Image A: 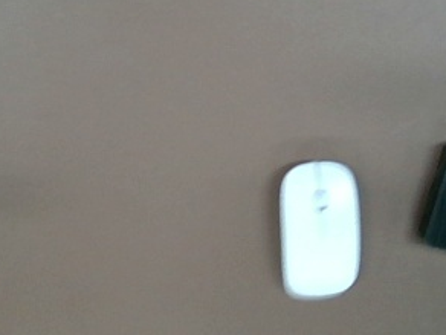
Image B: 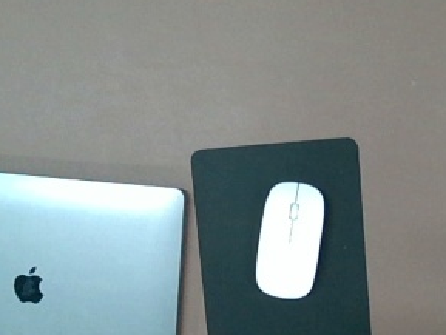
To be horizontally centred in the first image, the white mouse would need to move left.
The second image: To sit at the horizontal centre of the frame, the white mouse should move left.
